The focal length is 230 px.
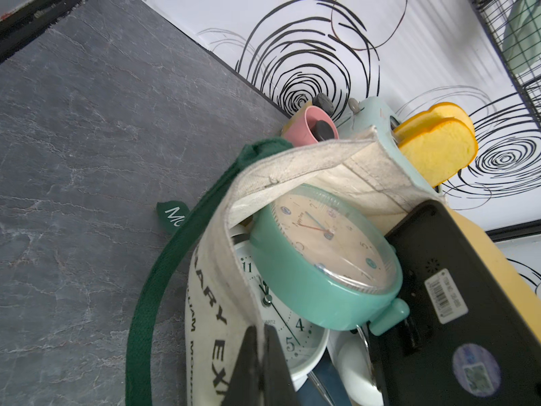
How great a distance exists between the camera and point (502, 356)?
0.120m

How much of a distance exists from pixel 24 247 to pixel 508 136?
84.1 centimetres

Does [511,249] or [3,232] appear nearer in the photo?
[3,232]

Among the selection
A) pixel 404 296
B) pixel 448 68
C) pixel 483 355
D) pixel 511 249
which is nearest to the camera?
pixel 483 355

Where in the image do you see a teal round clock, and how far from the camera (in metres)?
(322, 252), 0.158 metres

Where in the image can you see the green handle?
(164, 281)

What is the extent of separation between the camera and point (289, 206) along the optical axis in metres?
0.173

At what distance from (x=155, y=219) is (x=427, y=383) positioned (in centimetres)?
28.8

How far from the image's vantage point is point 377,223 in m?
0.217

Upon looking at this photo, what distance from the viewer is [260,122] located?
17.72 inches

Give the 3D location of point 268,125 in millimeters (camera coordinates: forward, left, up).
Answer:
(464, 5, 148)

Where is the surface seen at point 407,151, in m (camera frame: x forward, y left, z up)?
(0.388, -0.227, 0.080)

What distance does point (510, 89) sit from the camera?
0.455m

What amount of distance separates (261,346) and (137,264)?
22.4 cm

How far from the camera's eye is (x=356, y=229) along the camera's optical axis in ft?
0.651

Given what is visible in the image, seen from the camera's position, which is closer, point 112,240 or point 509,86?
point 112,240

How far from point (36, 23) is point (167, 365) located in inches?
16.61

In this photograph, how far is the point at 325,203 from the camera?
0.198 meters

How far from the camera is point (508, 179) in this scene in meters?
0.613
